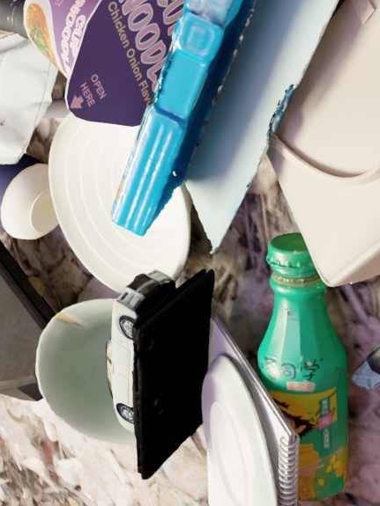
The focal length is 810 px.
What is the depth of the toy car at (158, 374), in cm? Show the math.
Endpoints: (160, 280), (147, 479)
Physical size ≈ 17.0 cm
Size in pixels = sqrt((160 - 147)^2 + (479 - 280)^2) = 199 px
Distance from the camera = focal length * physical size / size in pixels = 810 * 17.0 / 199 = 69.2 cm
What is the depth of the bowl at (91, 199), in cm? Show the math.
Endpoints: (117, 125), (117, 292)
Physical size ≈ 14.8 cm
Size in pixels = 292 - 125 = 167 px
Distance from the camera = focal length * physical size / size in pixels = 810 * 14.8 / 167 = 71.8 cm
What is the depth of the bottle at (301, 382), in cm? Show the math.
Endpoints: (267, 245), (340, 491)
Physical size ≈ 19.9 cm
Size in pixels = sqrt((340 - 267)^2 + (491 - 245)^2) = 257 px
Distance from the camera = focal length * physical size / size in pixels = 810 * 19.9 / 257 = 62.7 cm
